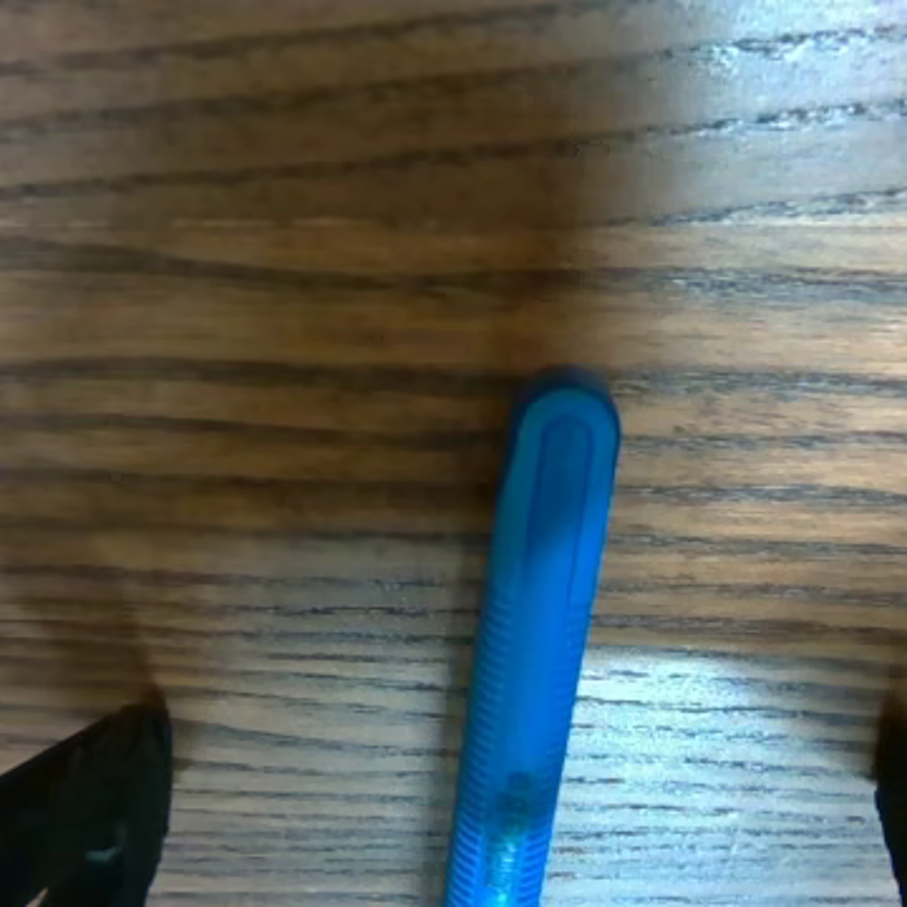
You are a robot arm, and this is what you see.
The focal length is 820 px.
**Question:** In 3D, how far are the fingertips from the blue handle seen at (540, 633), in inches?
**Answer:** 1

